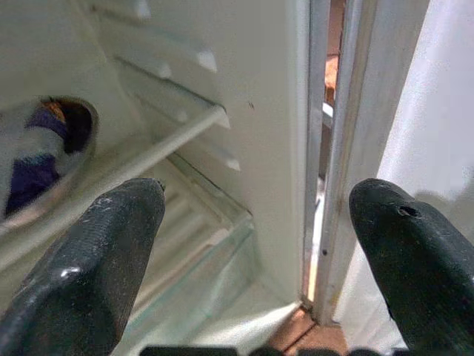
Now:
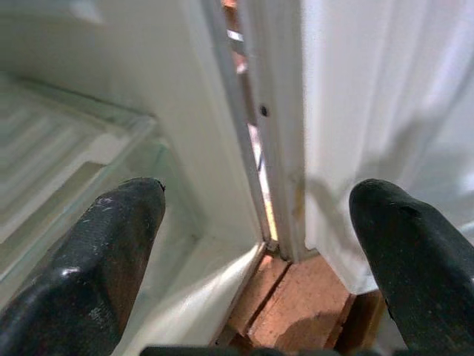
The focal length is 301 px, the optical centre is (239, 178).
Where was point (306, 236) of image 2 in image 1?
[334, 313]
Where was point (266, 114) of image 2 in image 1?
[325, 253]
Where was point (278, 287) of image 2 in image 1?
[302, 339]
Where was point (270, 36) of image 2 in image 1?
[338, 230]
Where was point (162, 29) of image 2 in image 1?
[276, 195]
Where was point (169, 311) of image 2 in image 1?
[219, 332]
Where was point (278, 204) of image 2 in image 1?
[319, 290]
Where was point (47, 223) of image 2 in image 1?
[177, 277]
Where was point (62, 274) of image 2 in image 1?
on the gripper
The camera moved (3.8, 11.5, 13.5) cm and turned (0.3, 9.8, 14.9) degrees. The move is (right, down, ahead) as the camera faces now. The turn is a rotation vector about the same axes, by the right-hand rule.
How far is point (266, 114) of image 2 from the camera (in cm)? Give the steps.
Same point in image 1: (325, 253)
Lens distortion: small
Without the rotation = (325, 253) rotated by (-0.3, -9.8, -14.9) degrees = (288, 235)
Parallax in y = 235 - 114 = 121 px
Pixels from centre = 235 - 178 = 57 px
Depth = (focal length × move down - pixels from centre × move ahead) / parallax = (301 × 11.5 - 57 × 13.5) / 121 = (3461.5 - 769.5) / 121 = 2692 / 121 = 22.2 cm
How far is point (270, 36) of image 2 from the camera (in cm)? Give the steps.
Same point in image 1: (338, 230)
Lens distortion: small
Without the rotation = (338, 230) rotated by (-0.3, -9.8, -14.9) degrees = (294, 210)
Parallax in y = 210 - 36 = 174 px
Pixels from centre = 210 - 178 = 32 px
Depth = (focal length × move down - pixels from centre × move ahead) / parallax = (301 × 11.5 - 32 × 13.5) / 174 = (3461.5 - 432) / 174 = 3029.5 / 174 = 17.4 cm
